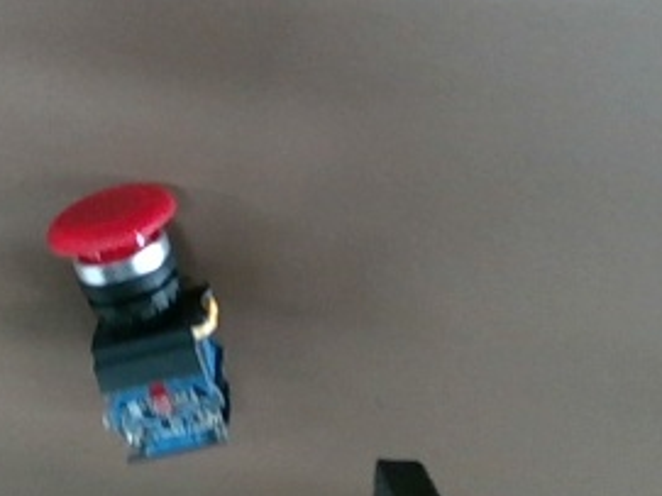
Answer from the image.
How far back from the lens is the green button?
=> I can't find the green button in this picture.
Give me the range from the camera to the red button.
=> About 0.279 m.
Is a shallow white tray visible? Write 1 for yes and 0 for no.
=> 0
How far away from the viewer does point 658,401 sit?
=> Estimated at 0.324 m.
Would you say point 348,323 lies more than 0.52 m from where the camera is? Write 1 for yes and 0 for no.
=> 0
